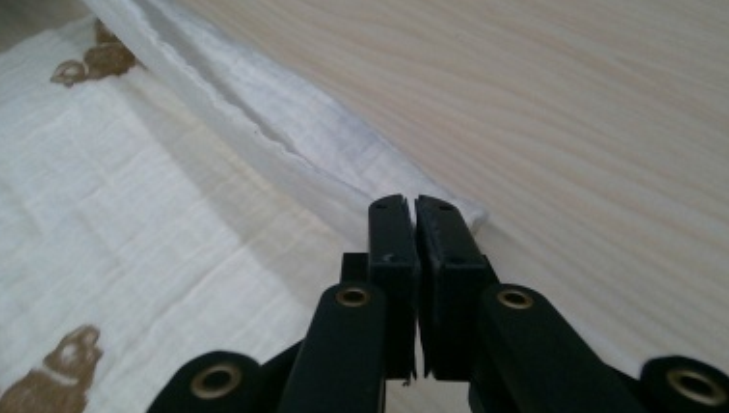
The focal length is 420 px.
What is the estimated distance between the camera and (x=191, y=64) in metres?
0.206

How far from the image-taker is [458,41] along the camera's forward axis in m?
0.239

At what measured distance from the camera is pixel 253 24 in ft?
0.859

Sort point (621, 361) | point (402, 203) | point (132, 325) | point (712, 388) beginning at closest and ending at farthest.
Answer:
point (712, 388) → point (402, 203) → point (621, 361) → point (132, 325)

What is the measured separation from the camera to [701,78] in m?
0.212

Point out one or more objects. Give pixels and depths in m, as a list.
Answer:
- cloth (278, 132): 0.187 m

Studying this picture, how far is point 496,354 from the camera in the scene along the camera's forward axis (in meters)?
0.061

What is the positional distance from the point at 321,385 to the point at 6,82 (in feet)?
0.998

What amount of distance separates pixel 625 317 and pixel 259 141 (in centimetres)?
16.0

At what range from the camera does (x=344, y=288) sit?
0.073 meters

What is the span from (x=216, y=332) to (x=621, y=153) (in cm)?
19.1

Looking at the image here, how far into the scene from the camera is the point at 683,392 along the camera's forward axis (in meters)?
0.053

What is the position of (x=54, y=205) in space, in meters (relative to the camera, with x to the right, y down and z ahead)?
(-0.147, 0.000, 0.199)

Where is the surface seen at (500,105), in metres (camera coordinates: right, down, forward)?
(0.069, -0.051, 0.211)

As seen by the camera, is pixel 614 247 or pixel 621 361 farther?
pixel 614 247

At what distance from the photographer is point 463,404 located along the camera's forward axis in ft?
0.467

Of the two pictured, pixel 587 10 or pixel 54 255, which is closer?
pixel 54 255

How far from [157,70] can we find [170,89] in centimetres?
1.6
